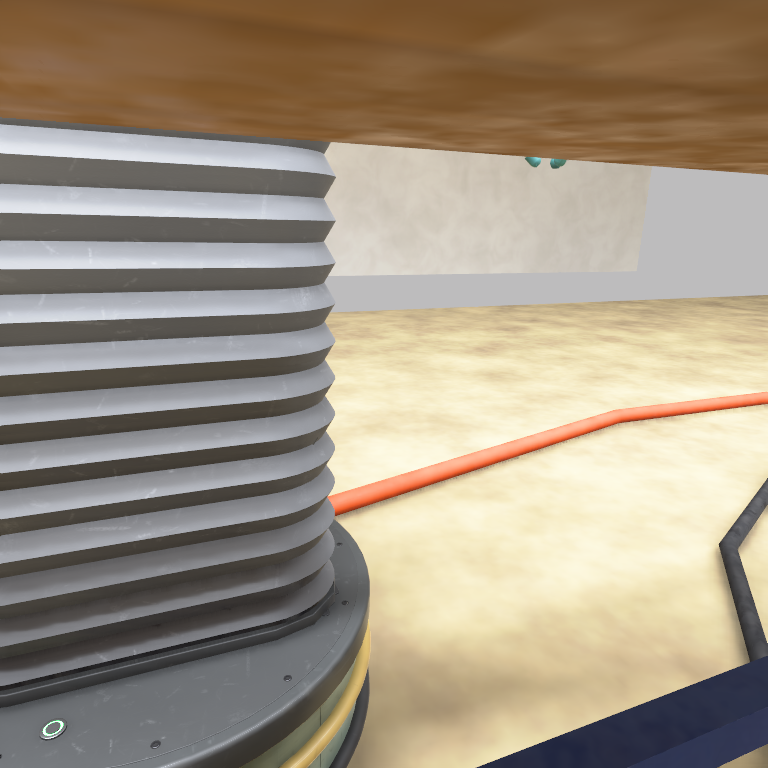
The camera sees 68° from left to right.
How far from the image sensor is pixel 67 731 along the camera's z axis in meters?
0.50

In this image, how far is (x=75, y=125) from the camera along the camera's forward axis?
43.3 cm

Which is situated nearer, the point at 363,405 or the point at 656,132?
the point at 656,132

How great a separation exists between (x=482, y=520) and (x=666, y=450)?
0.81 m

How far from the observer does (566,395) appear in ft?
7.74

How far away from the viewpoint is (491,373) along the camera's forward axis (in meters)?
2.67

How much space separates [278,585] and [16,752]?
25.2cm

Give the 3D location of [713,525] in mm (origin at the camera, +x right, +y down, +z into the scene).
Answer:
(790, 339, 1370)

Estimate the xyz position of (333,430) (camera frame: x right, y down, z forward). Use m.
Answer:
(-0.169, 0.155, 1.911)

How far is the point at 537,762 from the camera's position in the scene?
0.46 meters

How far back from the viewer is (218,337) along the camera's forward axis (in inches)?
20.35

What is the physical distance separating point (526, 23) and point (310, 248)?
44.0 centimetres

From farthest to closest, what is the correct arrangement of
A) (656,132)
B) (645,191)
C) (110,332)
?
(645,191) → (110,332) → (656,132)

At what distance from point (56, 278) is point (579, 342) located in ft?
10.74

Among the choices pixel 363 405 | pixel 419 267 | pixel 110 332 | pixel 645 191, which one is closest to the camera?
pixel 110 332

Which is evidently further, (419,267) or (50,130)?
(419,267)

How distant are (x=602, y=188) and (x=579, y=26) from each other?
8.66 m

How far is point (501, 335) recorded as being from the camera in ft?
11.62

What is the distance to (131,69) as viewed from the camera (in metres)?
0.16

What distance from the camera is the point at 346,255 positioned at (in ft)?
22.04

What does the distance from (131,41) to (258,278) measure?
14.98 inches

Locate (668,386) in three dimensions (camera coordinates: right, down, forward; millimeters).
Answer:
(1258, 11, 2528)

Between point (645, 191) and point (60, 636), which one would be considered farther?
point (645, 191)
